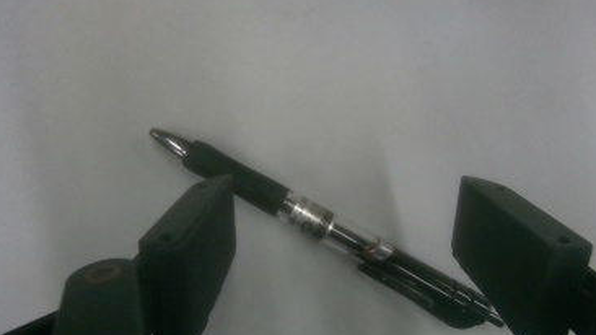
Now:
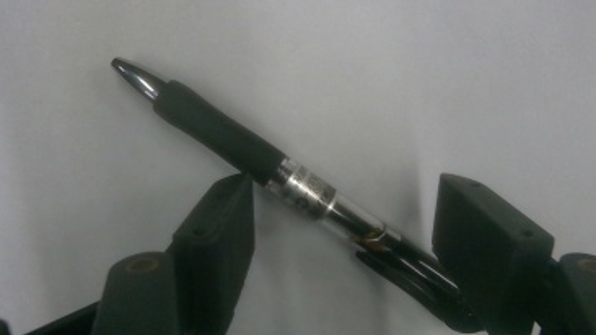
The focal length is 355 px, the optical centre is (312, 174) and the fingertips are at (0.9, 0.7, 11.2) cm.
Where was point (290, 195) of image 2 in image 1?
[296, 221]
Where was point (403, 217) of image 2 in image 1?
[393, 230]
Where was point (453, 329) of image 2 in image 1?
[454, 327]
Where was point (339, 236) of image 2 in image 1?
[341, 252]
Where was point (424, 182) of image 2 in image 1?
[408, 200]
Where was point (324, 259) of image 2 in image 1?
[330, 275]
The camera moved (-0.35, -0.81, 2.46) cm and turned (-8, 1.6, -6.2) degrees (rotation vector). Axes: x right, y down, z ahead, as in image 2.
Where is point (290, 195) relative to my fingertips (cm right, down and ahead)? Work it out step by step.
Same point in image 1: (296, 221)
Lens distortion: small
Corrected for the turn = (296, 221) rotated by (8, -1.6, 6.2) degrees = (284, 169)
Shift in y = 169 - 195 = -26 px
Pixels from centre = 169 - 174 = -5 px
Depth = (focal length * move down - pixels from centre * move ahead) / shift = (355 * (-0.81) - (-5) * 2.46) / (-26) = (-287.55 - (-12.3)) / (-26) = -275.25 / (-26) = 10.6 cm
Right of the camera = (x - centre x) * depth / focal length = (290 - 312) * 10.6 / 355 = -0.7 cm
Down from the camera = (y - centre y) * depth / focal length = (195 - 174) * 10.6 / 355 = 0.6 cm
Offset = (right, down, depth) - fingertips = (-0.7, 0.6, 10.6) - (0.9, 0.7, 11.2) = (-1.6, -0.1, -0.6) cm
Between the fingers? yes
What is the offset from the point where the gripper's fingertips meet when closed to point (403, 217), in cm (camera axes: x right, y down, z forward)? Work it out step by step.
Same point in image 1: (393, 230)
Lens distortion: small
Corrected for the turn = (393, 230) rotated by (8, -1.6, 6.2) degrees = (378, 188)
Shift in y = 188 - 217 = -29 px
Pixels from centre = 188 - 174 = 14 px
Depth = (focal length * move down - pixels from centre * move ahead) / shift = (355 * (-0.81) - 14 * 2.46) / (-29) = (-287.55 - 34.44) / (-29) = -321.99 / (-29) = 11.1 cm
Right of the camera = (x - centre x) * depth / focal length = (403 - 312) * 11.1 / 355 = 2.8 cm
Down from the camera = (y - centre y) * depth / focal length = (217 - 174) * 11.1 / 355 = 1.3 cm
Offset = (right, down, depth) - fingertips = (2.8, 1.3, 11.1) - (0.9, 0.7, 11.2) = (1.9, 0.6, -0.1) cm
Between the fingers? yes
